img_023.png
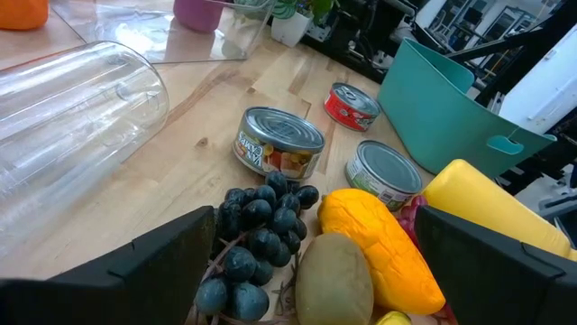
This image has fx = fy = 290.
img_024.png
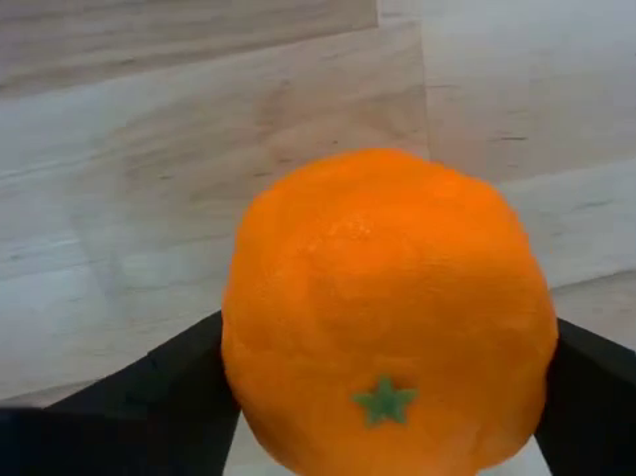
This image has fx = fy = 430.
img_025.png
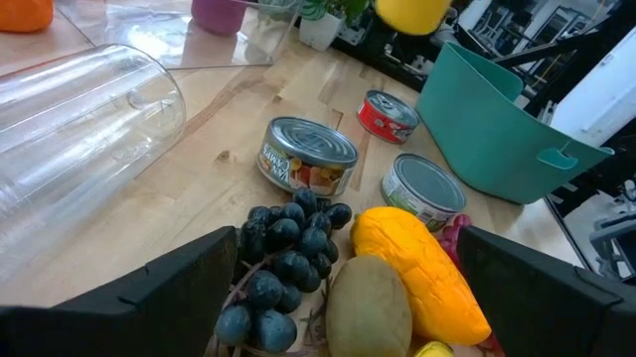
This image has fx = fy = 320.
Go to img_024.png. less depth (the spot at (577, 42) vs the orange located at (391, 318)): The orange located at (391, 318)
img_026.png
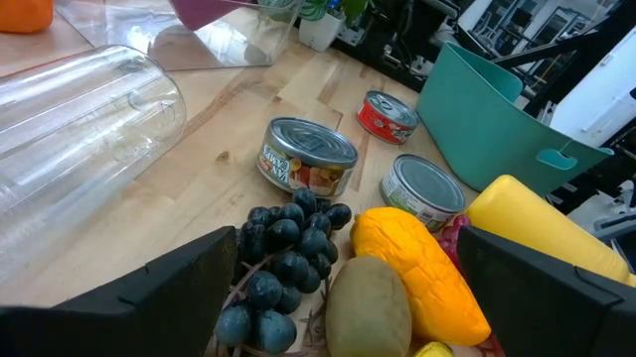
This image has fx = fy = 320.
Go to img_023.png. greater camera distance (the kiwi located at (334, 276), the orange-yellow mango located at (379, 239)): The orange-yellow mango
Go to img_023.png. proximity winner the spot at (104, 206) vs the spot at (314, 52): The spot at (104, 206)
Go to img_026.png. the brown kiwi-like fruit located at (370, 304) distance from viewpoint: 18 centimetres
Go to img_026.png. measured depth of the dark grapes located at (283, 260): 18 centimetres
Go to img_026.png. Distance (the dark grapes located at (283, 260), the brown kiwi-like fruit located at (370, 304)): 5 centimetres
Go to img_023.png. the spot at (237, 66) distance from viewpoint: 44 centimetres
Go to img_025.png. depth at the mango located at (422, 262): 21 centimetres
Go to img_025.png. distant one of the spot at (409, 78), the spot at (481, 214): The spot at (409, 78)
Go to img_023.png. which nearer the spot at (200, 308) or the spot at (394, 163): The spot at (200, 308)
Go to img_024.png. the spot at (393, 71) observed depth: 10 centimetres
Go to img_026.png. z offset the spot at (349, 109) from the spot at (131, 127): 26 centimetres
